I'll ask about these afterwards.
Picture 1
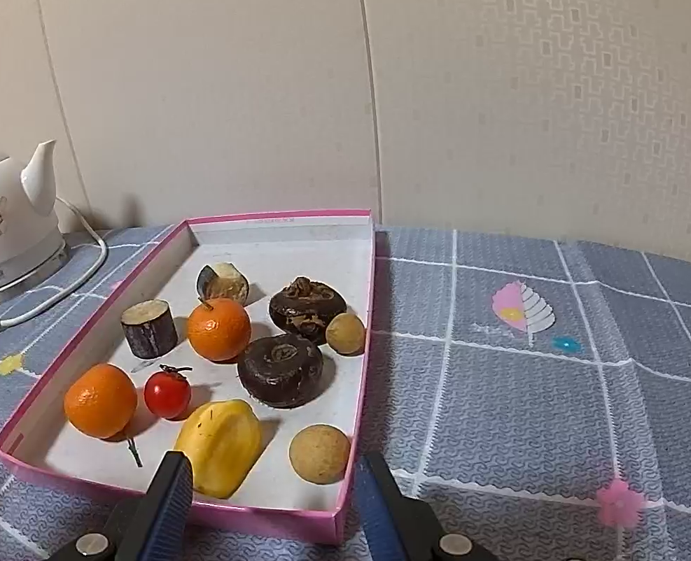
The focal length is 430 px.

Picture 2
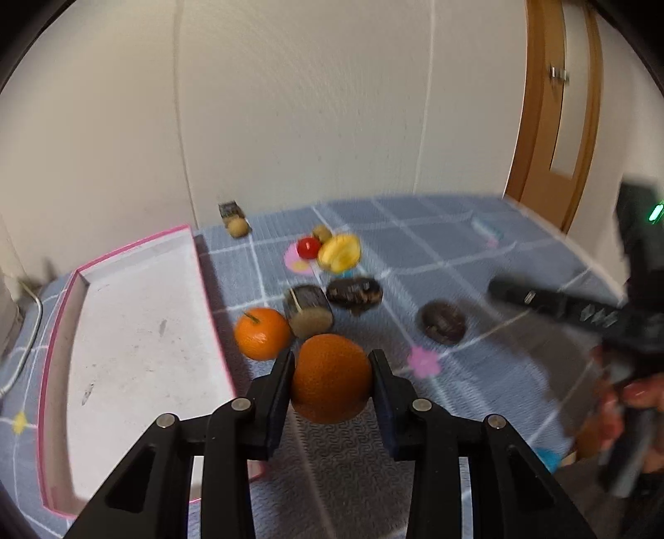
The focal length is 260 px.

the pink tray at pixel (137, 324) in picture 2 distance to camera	0.197 m
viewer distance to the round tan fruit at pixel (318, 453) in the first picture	0.172 m
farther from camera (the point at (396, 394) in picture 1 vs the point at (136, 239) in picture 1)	The point at (136, 239) in picture 1
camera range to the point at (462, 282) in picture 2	0.261 m
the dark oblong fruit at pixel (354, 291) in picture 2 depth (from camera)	0.192 m
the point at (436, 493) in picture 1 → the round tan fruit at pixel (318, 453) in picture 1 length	0.058 m
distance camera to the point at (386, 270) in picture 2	0.269 m
